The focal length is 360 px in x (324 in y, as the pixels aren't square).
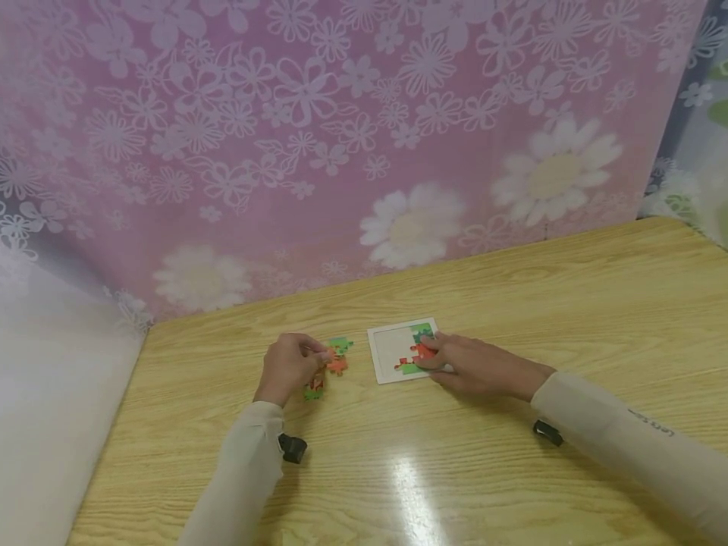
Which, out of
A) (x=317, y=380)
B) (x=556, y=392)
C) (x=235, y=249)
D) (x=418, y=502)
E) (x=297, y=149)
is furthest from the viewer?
(x=235, y=249)

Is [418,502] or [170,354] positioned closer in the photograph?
[418,502]

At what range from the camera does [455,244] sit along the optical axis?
672mm

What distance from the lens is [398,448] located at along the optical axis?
466mm

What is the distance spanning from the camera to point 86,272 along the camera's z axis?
0.566m

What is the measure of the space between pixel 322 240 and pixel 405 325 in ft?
0.687

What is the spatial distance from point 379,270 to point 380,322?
0.121 metres

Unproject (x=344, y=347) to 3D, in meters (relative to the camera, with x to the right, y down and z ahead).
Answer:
(-0.033, 0.134, 0.593)

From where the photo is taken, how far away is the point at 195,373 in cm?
61.0

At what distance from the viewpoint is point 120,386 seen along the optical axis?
595 millimetres

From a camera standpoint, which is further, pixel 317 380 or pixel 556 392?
pixel 317 380

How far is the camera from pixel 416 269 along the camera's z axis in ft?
2.295

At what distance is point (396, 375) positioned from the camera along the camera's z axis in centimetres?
54.1

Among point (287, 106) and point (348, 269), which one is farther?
point (348, 269)

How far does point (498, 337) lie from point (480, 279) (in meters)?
0.128

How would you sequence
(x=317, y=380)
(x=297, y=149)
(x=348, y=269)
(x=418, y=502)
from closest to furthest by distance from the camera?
(x=418, y=502), (x=297, y=149), (x=317, y=380), (x=348, y=269)

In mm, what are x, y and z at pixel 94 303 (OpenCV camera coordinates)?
(-453, 56, 565)

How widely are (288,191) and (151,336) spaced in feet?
1.471

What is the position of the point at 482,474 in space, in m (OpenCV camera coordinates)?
(0.133, 0.255, 0.434)

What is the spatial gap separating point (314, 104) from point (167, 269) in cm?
40.8

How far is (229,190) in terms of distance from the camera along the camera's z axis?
0.520 m

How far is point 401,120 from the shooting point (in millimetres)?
489

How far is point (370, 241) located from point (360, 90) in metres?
0.267
